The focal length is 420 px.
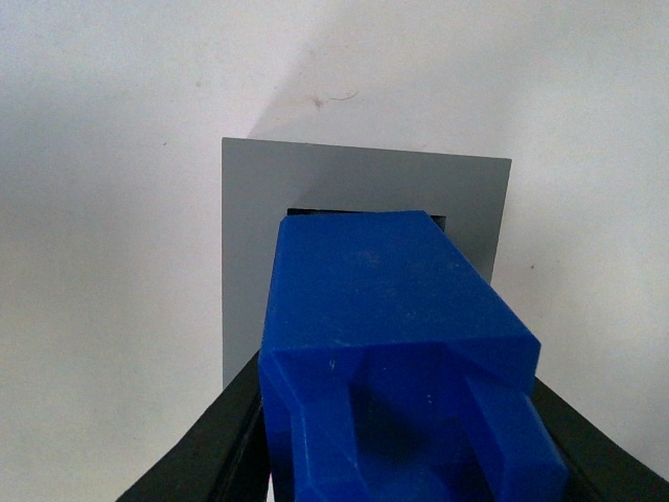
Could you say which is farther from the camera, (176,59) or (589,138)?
(589,138)

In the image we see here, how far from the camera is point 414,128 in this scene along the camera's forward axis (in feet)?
0.69

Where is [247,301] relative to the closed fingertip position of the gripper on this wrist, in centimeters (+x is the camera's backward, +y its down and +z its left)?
(-3.4, -0.8, 3.6)

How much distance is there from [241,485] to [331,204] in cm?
8.2

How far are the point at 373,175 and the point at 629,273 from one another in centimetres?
20.8

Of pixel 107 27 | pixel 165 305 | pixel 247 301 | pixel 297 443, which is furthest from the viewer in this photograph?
pixel 165 305

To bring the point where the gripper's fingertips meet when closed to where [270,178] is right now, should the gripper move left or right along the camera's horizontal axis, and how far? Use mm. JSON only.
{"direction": "left", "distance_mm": 27}

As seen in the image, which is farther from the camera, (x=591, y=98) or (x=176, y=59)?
(x=591, y=98)

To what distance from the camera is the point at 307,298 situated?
77mm

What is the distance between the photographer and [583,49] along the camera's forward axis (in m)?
0.21

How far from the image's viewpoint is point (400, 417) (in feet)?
0.22

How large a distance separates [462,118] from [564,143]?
61mm

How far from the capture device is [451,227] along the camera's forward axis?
13.7cm

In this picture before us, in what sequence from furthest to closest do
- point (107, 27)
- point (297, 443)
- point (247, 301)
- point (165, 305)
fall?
point (165, 305) → point (107, 27) → point (247, 301) → point (297, 443)

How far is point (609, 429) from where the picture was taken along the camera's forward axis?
0.900 ft

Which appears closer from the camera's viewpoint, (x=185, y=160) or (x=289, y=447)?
(x=289, y=447)

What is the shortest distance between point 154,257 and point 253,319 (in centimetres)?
9.5

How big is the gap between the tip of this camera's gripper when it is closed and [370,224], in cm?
3.5

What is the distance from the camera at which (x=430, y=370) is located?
66mm

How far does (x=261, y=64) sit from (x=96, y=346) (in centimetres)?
16.2

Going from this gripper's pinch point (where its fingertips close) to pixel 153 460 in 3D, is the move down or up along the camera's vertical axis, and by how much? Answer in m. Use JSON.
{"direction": "down", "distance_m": 0.091}

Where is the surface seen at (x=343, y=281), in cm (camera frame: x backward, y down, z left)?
(-8.3, 0.5, -0.2)

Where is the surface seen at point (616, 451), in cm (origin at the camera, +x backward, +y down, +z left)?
(-6.5, 3.1, -4.4)

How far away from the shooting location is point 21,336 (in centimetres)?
20.3

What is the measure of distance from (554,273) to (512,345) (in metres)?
0.20

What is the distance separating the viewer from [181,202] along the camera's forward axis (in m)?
0.20

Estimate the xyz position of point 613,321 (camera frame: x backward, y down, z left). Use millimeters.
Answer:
(-254, 40, -172)
